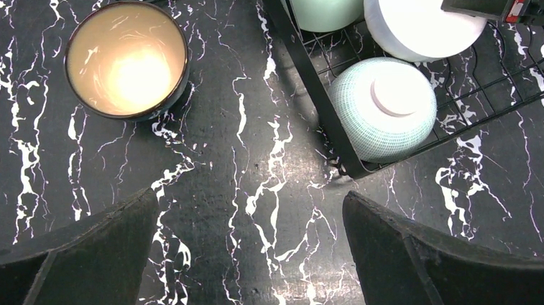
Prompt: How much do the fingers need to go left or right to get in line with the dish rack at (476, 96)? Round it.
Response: Right by 10 inches

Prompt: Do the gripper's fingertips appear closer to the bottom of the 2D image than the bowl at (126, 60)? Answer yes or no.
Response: Yes

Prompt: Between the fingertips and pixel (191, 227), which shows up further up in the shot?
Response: The fingertips

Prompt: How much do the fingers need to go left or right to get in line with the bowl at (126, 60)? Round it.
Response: Left by 5 inches

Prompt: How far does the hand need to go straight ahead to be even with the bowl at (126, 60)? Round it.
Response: ~7 inches

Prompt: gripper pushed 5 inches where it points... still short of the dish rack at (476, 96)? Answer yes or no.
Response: Yes

